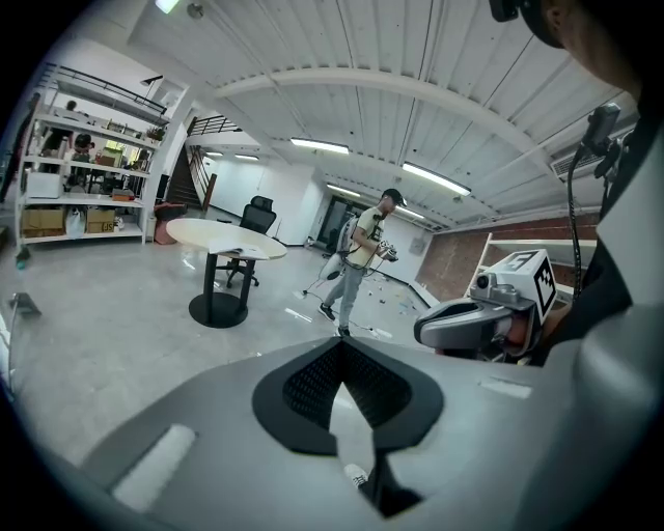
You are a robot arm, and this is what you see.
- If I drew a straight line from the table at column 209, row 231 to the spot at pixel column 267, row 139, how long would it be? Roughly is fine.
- About 3.9 metres apart.
